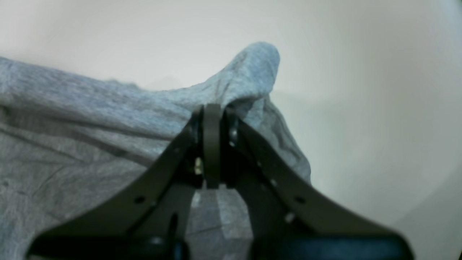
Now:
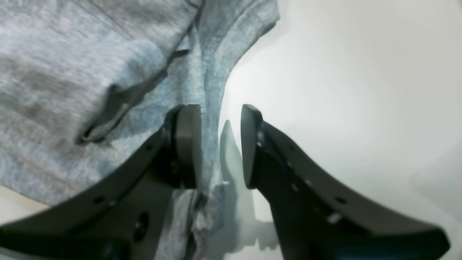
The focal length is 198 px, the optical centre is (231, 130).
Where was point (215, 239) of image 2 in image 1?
out of view
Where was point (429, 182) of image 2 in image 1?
out of view
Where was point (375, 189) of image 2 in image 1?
out of view
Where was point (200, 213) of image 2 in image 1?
out of view
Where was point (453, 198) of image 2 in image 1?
out of view
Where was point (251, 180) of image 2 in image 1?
on the gripper
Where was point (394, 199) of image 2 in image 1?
out of view
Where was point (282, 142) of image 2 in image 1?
on the gripper
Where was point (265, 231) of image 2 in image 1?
out of view
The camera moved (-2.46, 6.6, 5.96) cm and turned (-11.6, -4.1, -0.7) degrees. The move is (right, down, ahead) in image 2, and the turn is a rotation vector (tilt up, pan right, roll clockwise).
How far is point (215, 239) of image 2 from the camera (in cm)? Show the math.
Match in image 1: out of view, so can't triangulate
Estimated depth: about 14.9 cm
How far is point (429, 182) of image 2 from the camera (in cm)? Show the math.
Match in image 1: out of view, so can't triangulate
Estimated depth: about 16.5 cm
